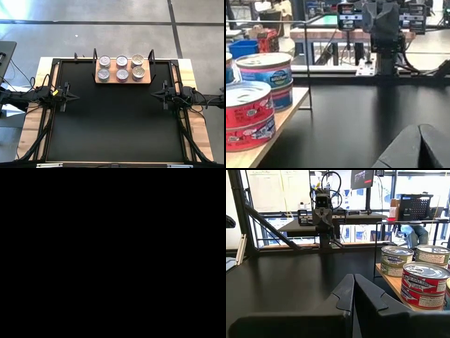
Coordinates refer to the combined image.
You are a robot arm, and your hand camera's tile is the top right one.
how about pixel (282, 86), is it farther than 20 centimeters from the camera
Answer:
Yes.
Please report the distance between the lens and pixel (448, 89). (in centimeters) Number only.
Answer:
66.6
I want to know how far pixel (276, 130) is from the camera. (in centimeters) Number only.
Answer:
43.4
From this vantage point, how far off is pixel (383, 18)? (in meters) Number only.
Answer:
0.536
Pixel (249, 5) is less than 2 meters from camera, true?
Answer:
No.
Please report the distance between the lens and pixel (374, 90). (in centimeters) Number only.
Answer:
69.2
